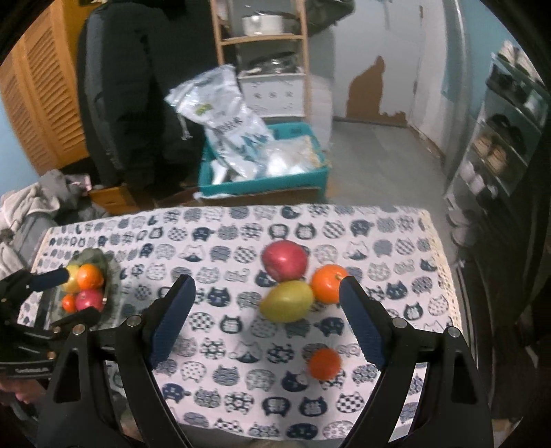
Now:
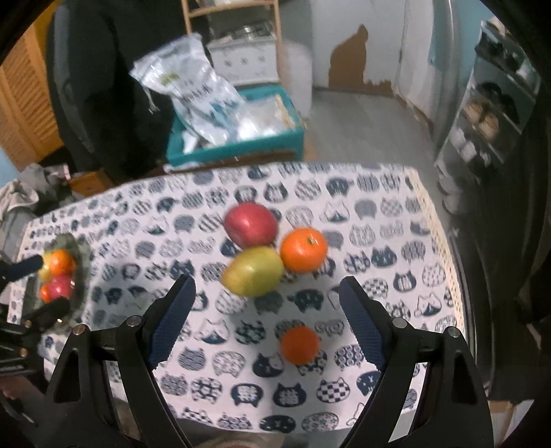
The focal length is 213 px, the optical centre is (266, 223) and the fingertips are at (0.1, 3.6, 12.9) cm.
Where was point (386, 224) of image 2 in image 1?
[400, 262]
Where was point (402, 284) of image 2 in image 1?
[410, 313]
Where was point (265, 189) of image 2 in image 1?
[296, 227]
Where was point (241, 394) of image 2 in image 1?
[271, 405]
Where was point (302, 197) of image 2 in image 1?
[328, 236]
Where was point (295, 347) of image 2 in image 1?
[319, 366]
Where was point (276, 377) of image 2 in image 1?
[302, 392]
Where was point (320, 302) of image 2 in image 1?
[342, 328]
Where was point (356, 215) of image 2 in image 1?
[375, 253]
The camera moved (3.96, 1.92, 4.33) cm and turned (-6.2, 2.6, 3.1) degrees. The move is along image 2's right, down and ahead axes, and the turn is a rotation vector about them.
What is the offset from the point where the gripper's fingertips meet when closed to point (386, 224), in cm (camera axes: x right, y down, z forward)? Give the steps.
Same point in image 1: (400, 262)
Lens distortion: too large to triangulate
Depth by eye ≈ 30.9 cm
Right of the camera ≈ 19.7 cm
Down from the camera ≈ 0.2 cm
Offset = (right, down, depth) − fingertips = (19.7, 0.2, 30.9) − (0.1, 3.6, 12.9) = (19.6, -3.4, 18.0) cm
Would closing now pinch that exact spot? no
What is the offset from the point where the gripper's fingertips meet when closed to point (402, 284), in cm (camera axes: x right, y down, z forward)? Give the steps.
Same point in image 1: (410, 313)
Lens distortion: too large to triangulate
Depth by eye ≈ 25.9 cm
Right of the camera ≈ 20.1 cm
Down from the camera ≈ 9.0 cm
Offset = (right, down, depth) − fingertips = (20.1, 9.0, 25.9) − (0.1, 3.6, 12.9) = (20.0, 5.4, 13.0) cm
Would closing now pinch that exact spot? no
